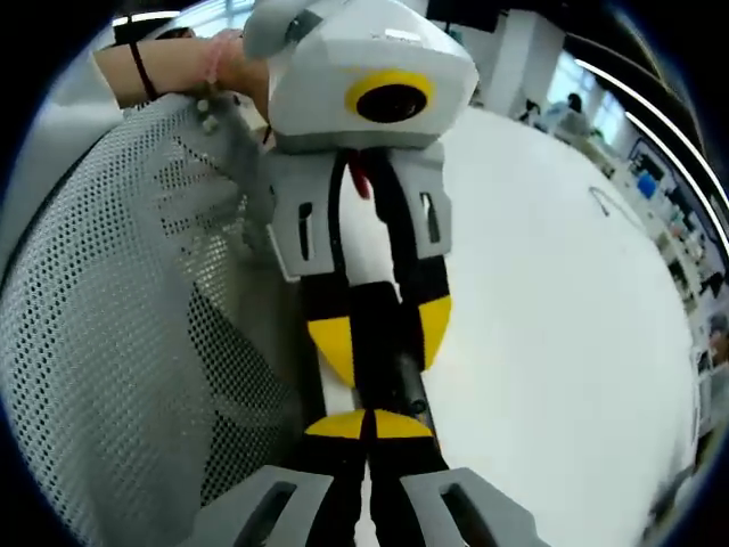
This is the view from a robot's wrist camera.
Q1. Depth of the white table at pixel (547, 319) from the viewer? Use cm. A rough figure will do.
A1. Seen from the camera, the white table at pixel (547, 319) lies at a depth of 17 cm.

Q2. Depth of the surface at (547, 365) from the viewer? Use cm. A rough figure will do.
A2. Seen from the camera, the surface at (547, 365) lies at a depth of 15 cm.

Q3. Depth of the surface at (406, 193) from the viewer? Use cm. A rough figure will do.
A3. Seen from the camera, the surface at (406, 193) lies at a depth of 11 cm.

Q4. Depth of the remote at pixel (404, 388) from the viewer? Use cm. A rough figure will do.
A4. Seen from the camera, the remote at pixel (404, 388) lies at a depth of 12 cm.

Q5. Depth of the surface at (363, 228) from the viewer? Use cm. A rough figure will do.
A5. Seen from the camera, the surface at (363, 228) lies at a depth of 21 cm.

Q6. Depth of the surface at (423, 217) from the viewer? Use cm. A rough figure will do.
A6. Seen from the camera, the surface at (423, 217) lies at a depth of 11 cm.

